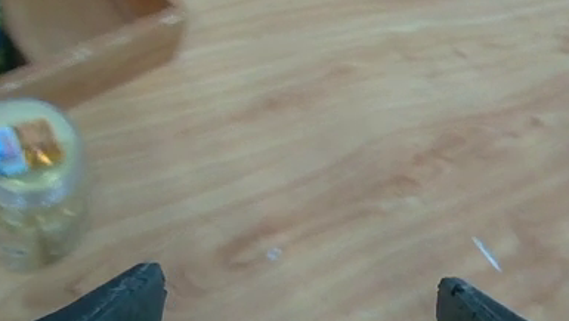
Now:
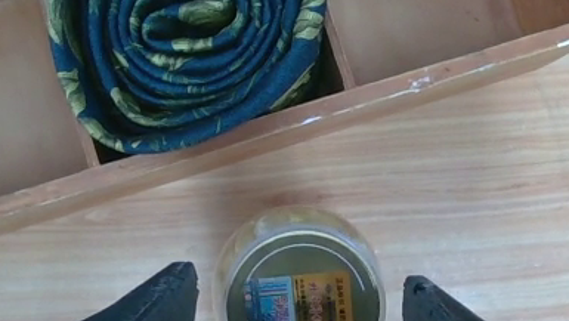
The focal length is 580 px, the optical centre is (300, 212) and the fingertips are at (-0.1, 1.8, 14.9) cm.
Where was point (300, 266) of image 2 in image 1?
[15, 119]
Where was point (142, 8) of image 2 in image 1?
out of view
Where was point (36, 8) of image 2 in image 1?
out of view
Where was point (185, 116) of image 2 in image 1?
out of view
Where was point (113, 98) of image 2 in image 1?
out of view
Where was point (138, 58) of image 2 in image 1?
out of view
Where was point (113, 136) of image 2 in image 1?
out of view
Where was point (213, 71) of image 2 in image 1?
out of view
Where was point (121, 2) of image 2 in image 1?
out of view
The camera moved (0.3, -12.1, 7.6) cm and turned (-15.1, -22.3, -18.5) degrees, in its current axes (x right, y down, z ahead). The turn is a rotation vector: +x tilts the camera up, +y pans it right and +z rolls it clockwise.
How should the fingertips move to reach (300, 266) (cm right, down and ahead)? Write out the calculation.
Same point in image 1: (15, 119)
Lens distortion: small
With the camera's turn undone = (15, 119) rotated by (15.1, 22.3, 18.5) degrees = (312, -83)
Shift in y = -83 - 266 = -349 px
Pixels from centre = -83 - 212 = -295 px
Depth = (focal length * move down - pixels from centre * move ahead) / shift = (580 * (-12.1) - (-295) * 7.6) / (-349) = (-7018 - (-2242)) / (-349) = -4776 / (-349) = 13.7 cm
Right of the camera = (x - centre x) * depth / focal length = (300 - 300) * 13.7 / 580 = 0.0 cm
Down from the camera = (y - centre y) * depth / focal length = (266 - 212) * 13.7 / 580 = 1.3 cm
Offset = (right, down, depth) - fingertips = (0.0, 1.3, 13.7) - (-0.1, 1.8, 14.9) = (0.1, -0.5, -1.2) cm
Between the fingers? maybe
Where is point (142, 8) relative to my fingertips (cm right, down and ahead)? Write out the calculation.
Same point in image 1: out of view, so can't triangulate
Depth by eye ≈ 19.0 cm
Right of the camera = (x - centre x) * depth / focal length = (142 - 300) * 19.0 / 580 = -5.2 cm
Down from the camera = (y - centre y) * depth / focal length = (8 - 212) * 19.0 / 580 = -6.7 cm
Offset = (right, down, depth) - fingertips = (-5.2, -6.7, 19.0) - (-0.1, 1.8, 14.9) = (-5.1, -8.5, 4.1) cm
Between the fingers? no
